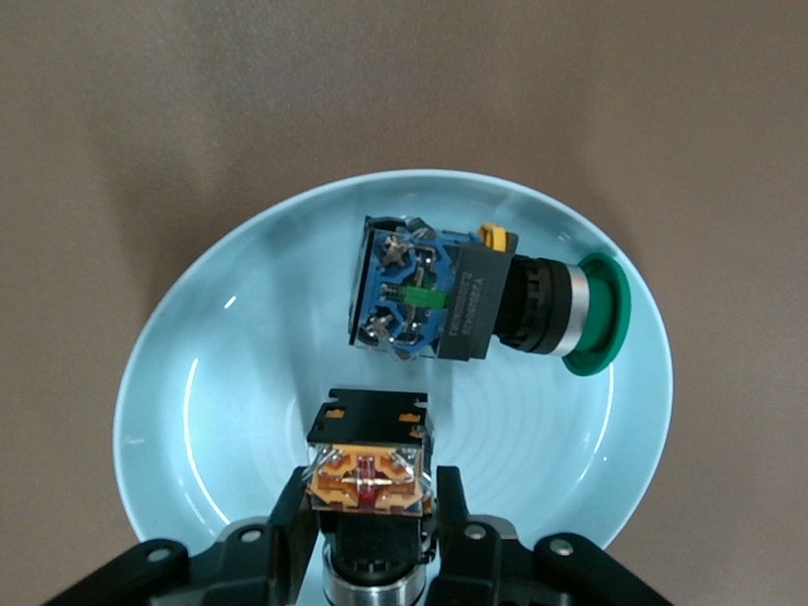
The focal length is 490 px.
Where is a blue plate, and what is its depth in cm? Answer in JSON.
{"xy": [190, 417], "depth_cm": 16.2}
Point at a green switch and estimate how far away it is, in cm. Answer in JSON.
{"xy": [479, 302], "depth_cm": 13.4}
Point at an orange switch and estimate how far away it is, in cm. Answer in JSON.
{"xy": [368, 461], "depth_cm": 13.5}
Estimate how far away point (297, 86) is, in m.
0.137
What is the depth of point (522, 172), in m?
0.157
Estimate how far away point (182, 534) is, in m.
0.168
